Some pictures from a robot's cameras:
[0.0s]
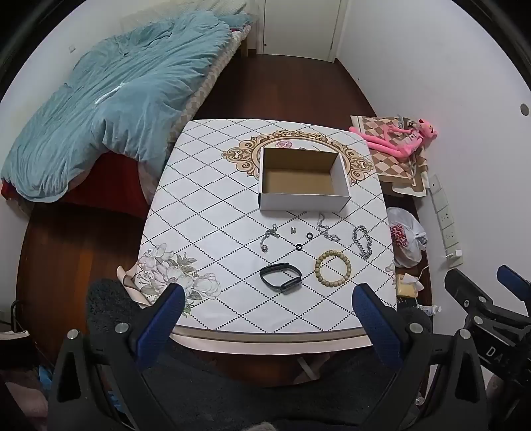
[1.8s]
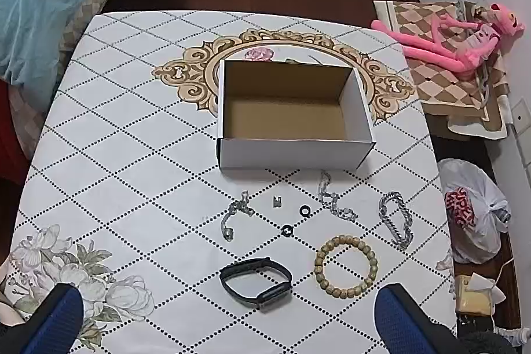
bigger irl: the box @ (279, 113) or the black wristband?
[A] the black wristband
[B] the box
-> [B] the box
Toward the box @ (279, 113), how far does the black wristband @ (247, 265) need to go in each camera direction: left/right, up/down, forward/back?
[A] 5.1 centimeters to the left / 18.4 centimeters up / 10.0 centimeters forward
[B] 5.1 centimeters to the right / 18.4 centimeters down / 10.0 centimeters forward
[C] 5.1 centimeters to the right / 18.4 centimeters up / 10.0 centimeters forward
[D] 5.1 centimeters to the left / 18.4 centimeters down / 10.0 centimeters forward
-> [C] 5.1 centimeters to the right / 18.4 centimeters up / 10.0 centimeters forward
